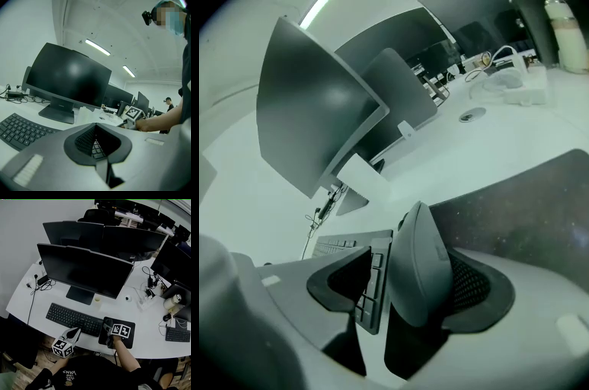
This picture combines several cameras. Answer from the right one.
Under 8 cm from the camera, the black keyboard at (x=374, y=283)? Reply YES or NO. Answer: NO.
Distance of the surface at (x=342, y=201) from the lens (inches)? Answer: Roughly 17.4 in.
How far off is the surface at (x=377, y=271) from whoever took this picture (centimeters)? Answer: Roughly 12.5 cm.
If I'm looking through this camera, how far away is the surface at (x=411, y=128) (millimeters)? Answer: About 338 mm.
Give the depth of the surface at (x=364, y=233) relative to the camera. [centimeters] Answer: 19.1 cm from the camera.
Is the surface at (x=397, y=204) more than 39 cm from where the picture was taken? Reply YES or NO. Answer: NO.
